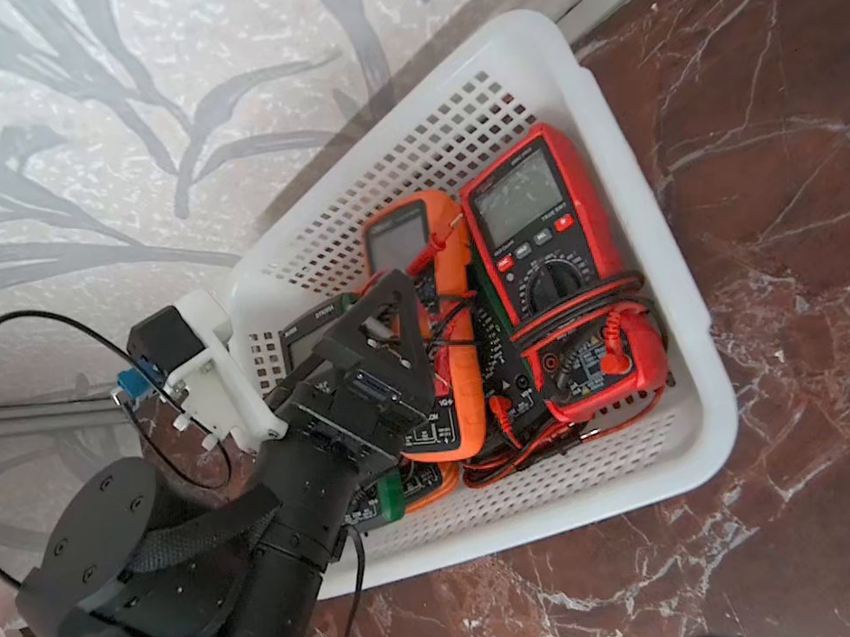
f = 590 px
A grasp on the red-cased multimeter at (585, 335) requires a jaw opening of about 78 mm.
Judging from the image, the red-cased multimeter at (585, 335) is about 166 mm long.
